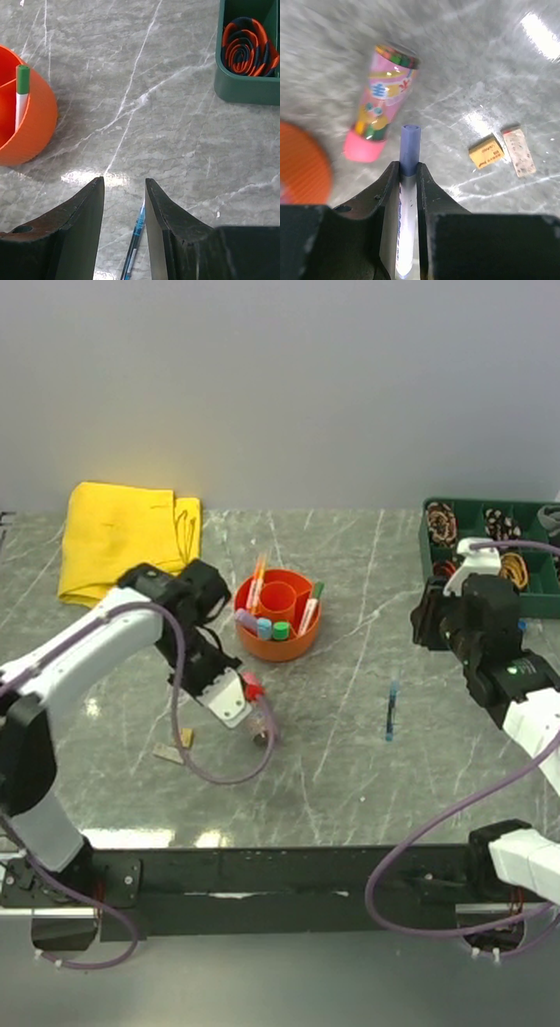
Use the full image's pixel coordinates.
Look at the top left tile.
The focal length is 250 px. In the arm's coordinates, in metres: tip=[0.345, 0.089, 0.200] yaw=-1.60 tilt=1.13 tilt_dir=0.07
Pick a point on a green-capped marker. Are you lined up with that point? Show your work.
Green-capped marker: at (23, 89)
Going straight down, the gripper lands at: (157, 201)
Offset right in the picture ≈ -0.134 m
Offset up in the picture ≈ 0.116 m
Picture right, in the arm's axes = (cos(yaw), sin(yaw)) = (cos(-1.60), sin(-1.60)) = (-0.029, -1.000)
Picture up, in the arm's axes = (-sin(yaw), cos(yaw)) = (1.000, -0.029)
Move = offset right × picture right + offset up × picture up = -0.134 × (-0.029, -1.000) + 0.116 × (1.000, -0.029) = (0.120, 0.131) m
New position = tip + move = (0.345, 0.089) + (0.120, 0.131) = (0.465, 0.220) m
Distance to move = √(0.120² + 0.131²) = 0.178 m
Lined up (within 0.02 m)? 0.178 ≥ 0.02, so no
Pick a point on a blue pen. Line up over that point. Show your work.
Blue pen: at (132, 257)
Going straight down, the gripper lands at: (157, 201)
Offset right in the picture ≈ -0.032 m
Offset up in the picture ≈ -0.070 m
Picture right, in the arm's axes = (cos(yaw), sin(yaw)) = (cos(-1.60), sin(-1.60)) = (-0.029, -1.000)
Picture up, in the arm's axes = (-sin(yaw), cos(yaw)) = (1.000, -0.029)
Move = offset right × picture right + offset up × picture up = -0.032 × (-0.029, -1.000) + (-0.070) × (1.000, -0.029) = (-0.069, 0.034) m
New position = tip + move = (0.345, 0.089) + (-0.069, 0.034) = (0.276, 0.123) m
Distance to move = √((-0.069)² + 0.034²) = 0.077 m
Lined up before the move (within 0.02 m)? 0.077 ≥ 0.02, so no
